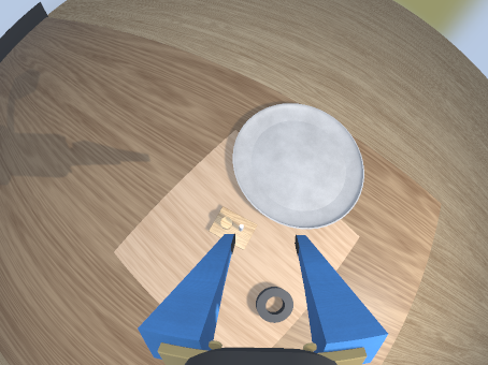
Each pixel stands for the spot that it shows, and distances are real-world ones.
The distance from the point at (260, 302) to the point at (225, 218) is 15.1 cm.
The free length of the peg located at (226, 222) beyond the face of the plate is 1.7 cm.
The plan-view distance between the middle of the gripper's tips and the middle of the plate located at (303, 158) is 19.1 cm.
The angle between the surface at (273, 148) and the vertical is 90°.
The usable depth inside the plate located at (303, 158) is 1.6 cm.
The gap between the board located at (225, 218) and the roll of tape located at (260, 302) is 7.7 cm.
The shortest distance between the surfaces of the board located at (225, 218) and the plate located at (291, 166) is 2.1 cm.
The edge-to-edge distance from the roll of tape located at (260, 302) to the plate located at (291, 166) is 10.5 cm.
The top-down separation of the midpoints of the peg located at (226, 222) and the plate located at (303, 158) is 18.6 cm.
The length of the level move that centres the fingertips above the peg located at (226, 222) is 5.6 cm.
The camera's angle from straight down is 19°.
